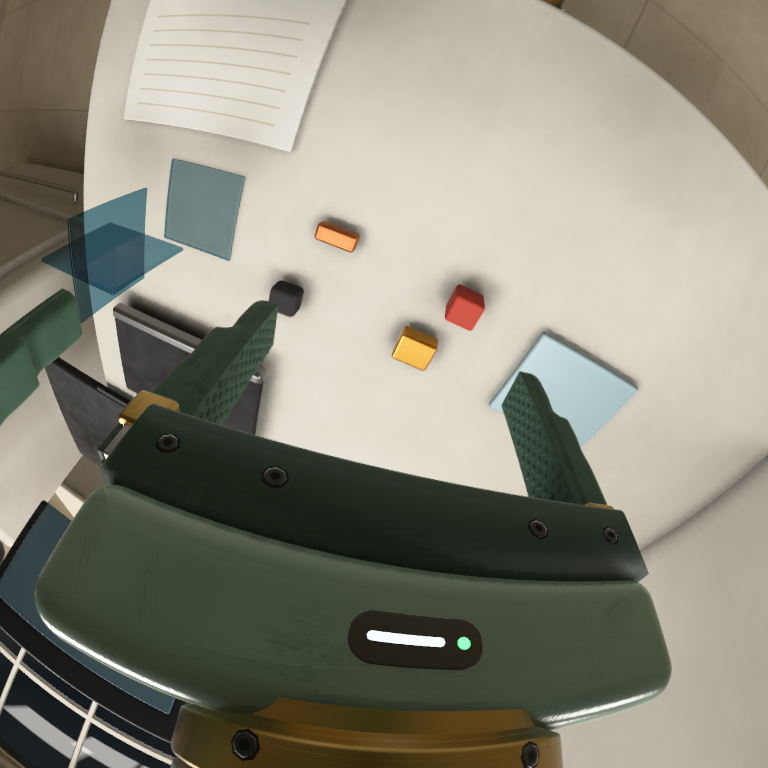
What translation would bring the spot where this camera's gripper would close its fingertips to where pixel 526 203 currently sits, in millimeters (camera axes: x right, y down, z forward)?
(103, -126, 88)

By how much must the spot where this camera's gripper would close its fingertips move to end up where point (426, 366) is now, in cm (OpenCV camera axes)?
(3.3, -0.5, 18.0)

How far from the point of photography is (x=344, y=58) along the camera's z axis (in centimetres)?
19.2

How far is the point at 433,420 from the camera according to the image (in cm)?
39.6

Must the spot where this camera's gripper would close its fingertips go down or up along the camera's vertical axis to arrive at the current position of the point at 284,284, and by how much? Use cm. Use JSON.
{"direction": "up", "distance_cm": 7.9}

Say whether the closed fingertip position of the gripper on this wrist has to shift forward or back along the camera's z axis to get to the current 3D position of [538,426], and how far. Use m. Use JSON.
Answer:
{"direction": "back", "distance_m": 0.029}

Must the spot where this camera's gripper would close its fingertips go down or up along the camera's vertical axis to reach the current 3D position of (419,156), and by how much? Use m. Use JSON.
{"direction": "up", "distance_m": 0.158}

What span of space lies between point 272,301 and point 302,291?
0.095ft

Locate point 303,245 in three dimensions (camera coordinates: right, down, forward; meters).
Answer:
(-0.070, -0.121, 0.298)

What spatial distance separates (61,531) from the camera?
0.520 meters

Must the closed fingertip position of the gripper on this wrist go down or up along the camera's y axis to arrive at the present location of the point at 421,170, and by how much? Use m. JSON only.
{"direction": "up", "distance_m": 0.149}

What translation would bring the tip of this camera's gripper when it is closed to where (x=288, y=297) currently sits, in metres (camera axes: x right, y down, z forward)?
(-0.090, -0.065, 0.156)

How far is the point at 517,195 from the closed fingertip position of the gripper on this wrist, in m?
0.183

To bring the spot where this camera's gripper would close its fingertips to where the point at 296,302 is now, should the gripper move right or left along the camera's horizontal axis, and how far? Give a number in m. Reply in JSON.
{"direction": "left", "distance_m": 0.084}

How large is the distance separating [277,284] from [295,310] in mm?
29

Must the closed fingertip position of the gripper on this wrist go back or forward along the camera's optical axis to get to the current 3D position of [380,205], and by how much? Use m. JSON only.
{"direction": "forward", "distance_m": 0.113}

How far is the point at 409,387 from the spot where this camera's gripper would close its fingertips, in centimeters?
22.3

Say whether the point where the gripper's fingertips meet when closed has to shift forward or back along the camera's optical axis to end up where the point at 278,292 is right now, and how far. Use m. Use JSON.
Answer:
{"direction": "forward", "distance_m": 0.155}

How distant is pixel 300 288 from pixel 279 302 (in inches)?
0.91

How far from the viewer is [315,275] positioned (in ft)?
1.031
